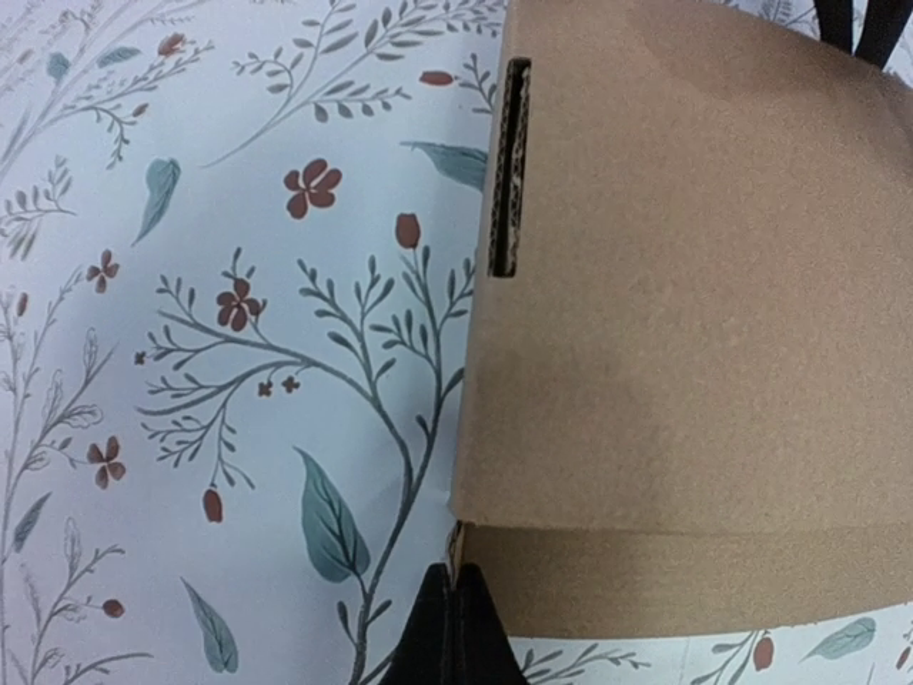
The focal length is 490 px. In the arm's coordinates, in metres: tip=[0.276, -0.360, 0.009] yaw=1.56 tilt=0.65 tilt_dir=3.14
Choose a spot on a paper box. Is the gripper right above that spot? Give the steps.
Paper box: pixel (686, 457)
Going straight down, the gripper lands at: (454, 576)
Error right in the picture ~ 0.040 m
Error up in the picture ~ 0.026 m
Picture right, in the arm's axes = (cos(yaw), sin(yaw)) = (cos(1.56), sin(1.56)) = (0.011, 1.000)
Picture up, in the arm's axes = (-sin(yaw), cos(yaw)) = (-1.000, 0.011)
Move = error right * picture right + error up * picture up = 0.040 * (0.011, 1.000) + 0.026 * (-1.000, 0.011) = (-0.026, 0.040) m
New position = tip + move = (0.276, -0.360) + (-0.026, 0.040) = (0.250, -0.320) m
Distance to move = sqrt((-0.026)**2 + 0.040**2) = 0.048 m
Lined up (within 0.02 m)? 0.048 >= 0.02, so no
